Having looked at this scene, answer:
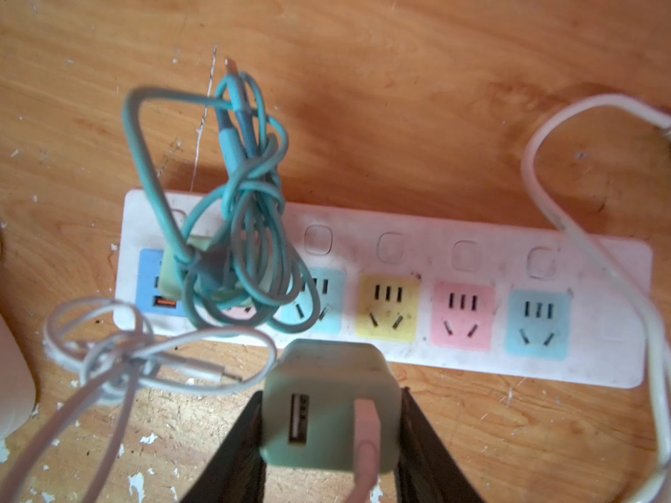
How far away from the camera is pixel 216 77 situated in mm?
189

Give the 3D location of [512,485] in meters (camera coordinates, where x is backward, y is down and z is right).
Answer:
(-0.191, 0.143, 0.116)

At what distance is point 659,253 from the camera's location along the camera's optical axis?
19.1 centimetres

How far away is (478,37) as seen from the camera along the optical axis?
0.620 feet

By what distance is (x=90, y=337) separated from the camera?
0.19 m

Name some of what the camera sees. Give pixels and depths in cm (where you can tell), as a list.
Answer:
- white power strip (425,237): 16.2 cm
- plug (330,418): 7.7 cm
- teal socket (325,300)

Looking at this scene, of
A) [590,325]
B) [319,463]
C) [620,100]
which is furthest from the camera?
[620,100]

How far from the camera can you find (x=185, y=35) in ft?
0.62

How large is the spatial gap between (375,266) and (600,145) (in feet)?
0.57

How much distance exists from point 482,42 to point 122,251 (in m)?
0.26

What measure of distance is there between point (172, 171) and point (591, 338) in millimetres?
274

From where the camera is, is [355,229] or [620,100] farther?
[620,100]

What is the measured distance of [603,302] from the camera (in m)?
0.16

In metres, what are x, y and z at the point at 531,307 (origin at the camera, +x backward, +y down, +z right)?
(-0.161, 0.029, 0.110)

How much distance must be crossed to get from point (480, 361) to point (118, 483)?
24.6cm

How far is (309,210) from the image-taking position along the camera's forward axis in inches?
6.41

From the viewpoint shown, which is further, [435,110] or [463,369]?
[435,110]

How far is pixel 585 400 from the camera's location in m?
0.19
